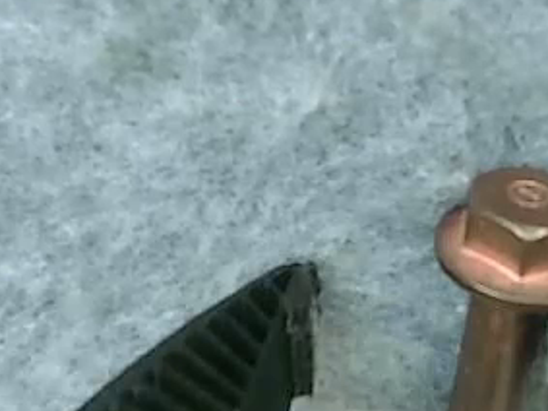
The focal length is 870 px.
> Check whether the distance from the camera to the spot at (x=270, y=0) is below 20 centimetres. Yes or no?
yes
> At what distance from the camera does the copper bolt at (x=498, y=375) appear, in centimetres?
about 12.0 centimetres
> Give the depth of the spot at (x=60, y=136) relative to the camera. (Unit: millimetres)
about 129 millimetres
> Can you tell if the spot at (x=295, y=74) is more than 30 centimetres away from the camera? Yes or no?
no
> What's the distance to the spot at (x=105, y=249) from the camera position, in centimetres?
about 13.8 centimetres
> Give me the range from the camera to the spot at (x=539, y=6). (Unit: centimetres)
about 11.2 centimetres
